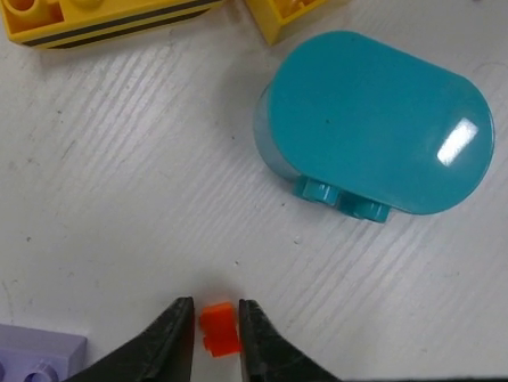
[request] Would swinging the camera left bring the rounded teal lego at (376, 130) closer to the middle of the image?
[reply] No.
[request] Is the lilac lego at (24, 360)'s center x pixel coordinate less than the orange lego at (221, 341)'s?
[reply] Yes.
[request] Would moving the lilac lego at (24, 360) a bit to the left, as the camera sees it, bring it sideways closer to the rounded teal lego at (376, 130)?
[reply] No.
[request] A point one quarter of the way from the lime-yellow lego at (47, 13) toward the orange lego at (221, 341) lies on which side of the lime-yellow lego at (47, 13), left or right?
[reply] Right.
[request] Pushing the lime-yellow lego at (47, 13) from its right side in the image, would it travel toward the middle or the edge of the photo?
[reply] The edge.
